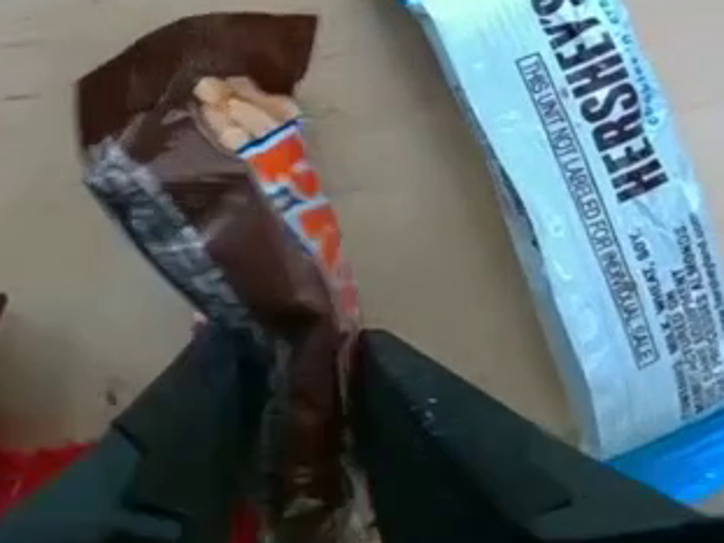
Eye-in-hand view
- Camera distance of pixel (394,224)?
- 118 millimeters
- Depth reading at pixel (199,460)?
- 69 millimeters
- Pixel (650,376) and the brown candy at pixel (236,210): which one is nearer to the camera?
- the brown candy at pixel (236,210)
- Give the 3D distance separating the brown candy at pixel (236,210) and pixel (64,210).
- 39 millimeters
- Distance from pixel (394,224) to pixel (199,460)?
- 59 millimeters
